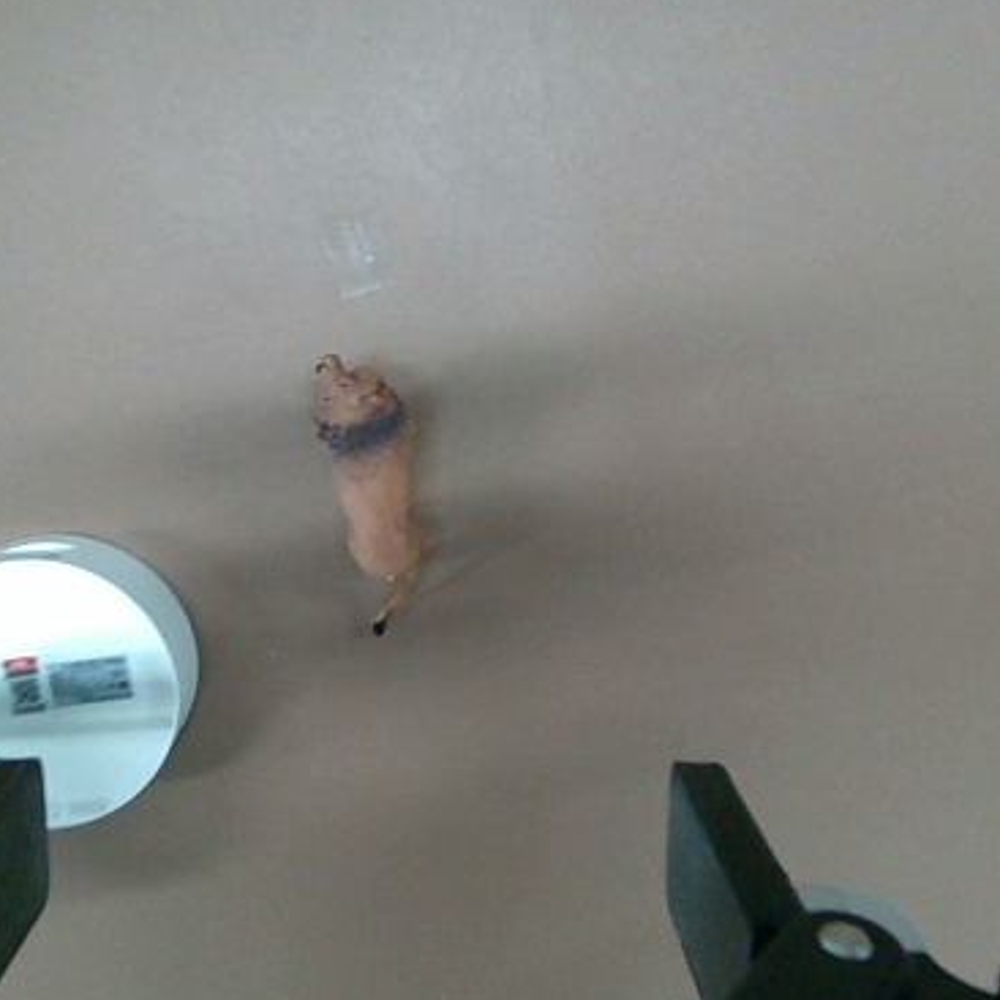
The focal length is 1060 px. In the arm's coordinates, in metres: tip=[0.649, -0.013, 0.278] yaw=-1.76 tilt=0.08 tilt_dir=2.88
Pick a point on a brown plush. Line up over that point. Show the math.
Brown plush: pixel (369, 429)
Going straight down, the gripper lands at: (404, 449)
Offset right in the image ≈ -0.012 m
Offset up in the image ≈ 0.012 m
Image right, in the arm's axes = (cos(yaw), sin(yaw)) = (cos(-1.76), sin(-1.76)) = (-0.188, -0.982)
Image up, in the arm's axes = (-sin(yaw), cos(yaw)) = (0.982, -0.188)
Move = offset right × image right + offset up × image up = -0.012 × (-0.188, -0.982) + 0.012 × (0.982, -0.188) = (0.014, 0.010) m
Goal = tip + move = (0.649, -0.013) + (0.014, 0.010) = (0.663, -0.003) m
Length of the move = √(0.014² + 0.010²) = 0.017 m
Already lined up (within 0.02 m)? 0.017 < 0.02, so yes
